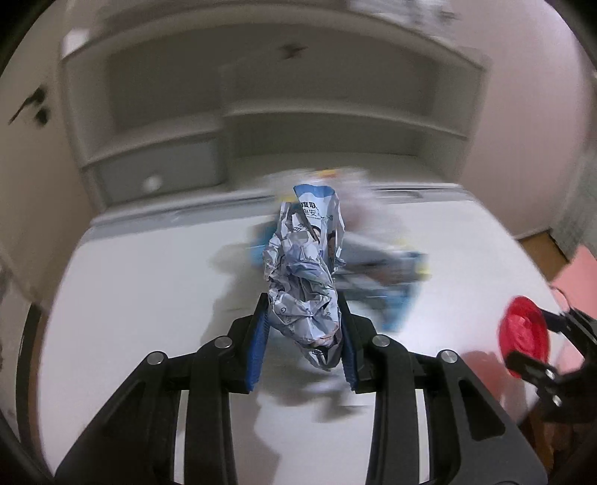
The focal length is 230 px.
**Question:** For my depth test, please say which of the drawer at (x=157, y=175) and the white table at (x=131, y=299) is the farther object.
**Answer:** The drawer

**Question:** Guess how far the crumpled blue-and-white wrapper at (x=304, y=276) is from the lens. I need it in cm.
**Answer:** 10.6 centimeters

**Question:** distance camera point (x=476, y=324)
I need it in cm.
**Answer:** 19.6 centimeters

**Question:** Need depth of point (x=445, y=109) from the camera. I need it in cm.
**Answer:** 39.7 centimeters

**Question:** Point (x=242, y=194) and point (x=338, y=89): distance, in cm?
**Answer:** 29.9 centimeters

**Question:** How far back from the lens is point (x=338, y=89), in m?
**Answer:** 0.392 meters

